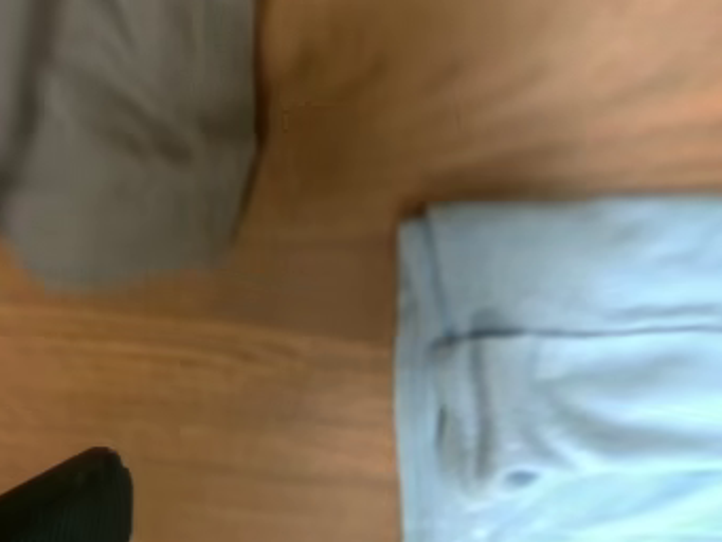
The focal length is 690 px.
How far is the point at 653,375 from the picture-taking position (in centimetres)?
27.8

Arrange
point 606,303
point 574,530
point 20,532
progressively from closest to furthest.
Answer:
point 20,532 < point 606,303 < point 574,530

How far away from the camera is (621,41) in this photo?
242mm

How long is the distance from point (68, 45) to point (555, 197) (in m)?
0.174

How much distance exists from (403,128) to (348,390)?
119mm

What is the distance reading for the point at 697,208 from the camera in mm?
255

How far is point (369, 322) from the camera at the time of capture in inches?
11.73

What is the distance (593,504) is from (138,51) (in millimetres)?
261

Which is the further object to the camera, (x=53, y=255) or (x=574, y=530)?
(x=574, y=530)

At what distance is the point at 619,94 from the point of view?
248 millimetres

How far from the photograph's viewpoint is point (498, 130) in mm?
261

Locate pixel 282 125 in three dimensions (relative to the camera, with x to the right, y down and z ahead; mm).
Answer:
(-30, -58, 277)

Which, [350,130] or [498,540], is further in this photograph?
[498,540]

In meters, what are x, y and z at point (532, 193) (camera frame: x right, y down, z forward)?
(0.069, -0.031, 0.267)

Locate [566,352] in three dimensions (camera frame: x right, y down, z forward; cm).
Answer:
(8.7, 3.4, 28.3)

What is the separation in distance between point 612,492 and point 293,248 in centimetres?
17.9

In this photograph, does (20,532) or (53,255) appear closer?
(20,532)

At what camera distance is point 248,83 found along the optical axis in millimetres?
252

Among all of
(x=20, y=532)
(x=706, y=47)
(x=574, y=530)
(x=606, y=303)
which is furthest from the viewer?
(x=574, y=530)

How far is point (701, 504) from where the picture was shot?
29.6cm

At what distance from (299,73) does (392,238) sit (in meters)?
0.075

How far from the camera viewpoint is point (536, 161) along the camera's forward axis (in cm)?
26.2
